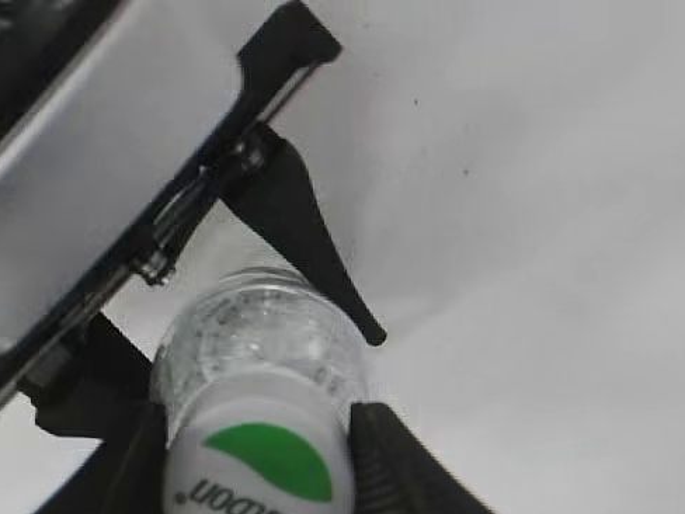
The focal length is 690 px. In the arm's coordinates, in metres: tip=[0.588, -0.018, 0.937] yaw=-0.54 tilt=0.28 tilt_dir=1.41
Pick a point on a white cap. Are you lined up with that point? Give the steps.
White cap: pixel (253, 485)
Spot straight below the gripper: (260, 456)
Offset right in the image ≈ 0.001 m
Offset up in the image ≈ -0.001 m
Image right, in the arm's axes = (cos(yaw), sin(yaw)) = (cos(-0.54), sin(-0.54)) = (0.858, -0.514)
Image up, in the arm's axes = (-sin(yaw), cos(yaw)) = (0.514, 0.858)
Move = offset right × image right + offset up × image up = 0.001 × (0.858, -0.514) + (-0.001) × (0.514, 0.858) = (0.000, -0.001) m
Goal = tip + move = (0.588, -0.018) + (0.000, -0.001) = (0.588, -0.019) m
Distance to move = √(0.000² + (-0.001)²) = 0.001 m
Lined up (within 0.02 m)? 0.001 < 0.02, so yes
